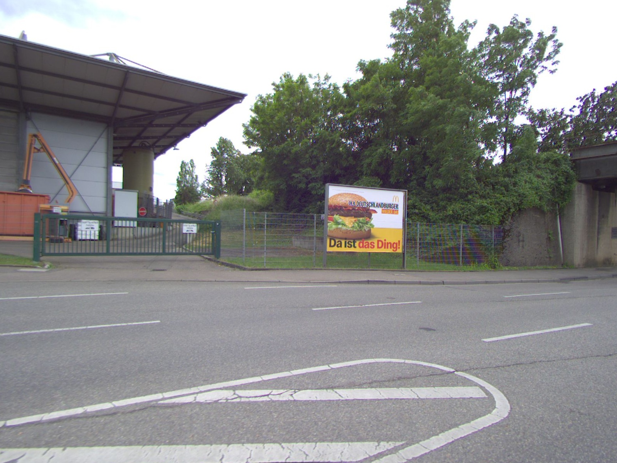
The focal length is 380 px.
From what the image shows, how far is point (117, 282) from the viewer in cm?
1026

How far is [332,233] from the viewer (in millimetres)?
15366

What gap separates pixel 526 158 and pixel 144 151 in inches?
1108

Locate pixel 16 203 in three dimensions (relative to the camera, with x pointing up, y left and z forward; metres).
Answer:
(1.49, 16.59, 21.20)

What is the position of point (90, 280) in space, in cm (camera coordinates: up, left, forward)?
(-130, 605, 1040)

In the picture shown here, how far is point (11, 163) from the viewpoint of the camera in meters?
23.8

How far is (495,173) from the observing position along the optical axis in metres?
21.0

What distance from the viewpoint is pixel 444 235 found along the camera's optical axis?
19.6 meters

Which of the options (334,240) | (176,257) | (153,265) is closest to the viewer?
(153,265)

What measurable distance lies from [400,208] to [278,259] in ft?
18.7

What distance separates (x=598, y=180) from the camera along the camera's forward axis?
74.4 ft

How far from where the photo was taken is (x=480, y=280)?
47.5 feet

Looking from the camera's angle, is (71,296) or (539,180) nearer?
(71,296)

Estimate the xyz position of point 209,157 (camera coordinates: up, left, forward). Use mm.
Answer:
(12938, 18226, 69242)

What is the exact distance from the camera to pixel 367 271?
14329 mm

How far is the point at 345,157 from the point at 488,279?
497 inches

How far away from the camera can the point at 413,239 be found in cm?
2087

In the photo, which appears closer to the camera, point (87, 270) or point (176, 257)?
point (87, 270)

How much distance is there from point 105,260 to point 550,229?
2188 centimetres

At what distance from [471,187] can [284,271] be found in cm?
1190

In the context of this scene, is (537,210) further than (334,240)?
Yes

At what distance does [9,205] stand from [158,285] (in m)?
17.1

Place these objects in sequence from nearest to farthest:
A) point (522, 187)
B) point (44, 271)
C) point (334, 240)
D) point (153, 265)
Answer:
point (44, 271)
point (153, 265)
point (334, 240)
point (522, 187)
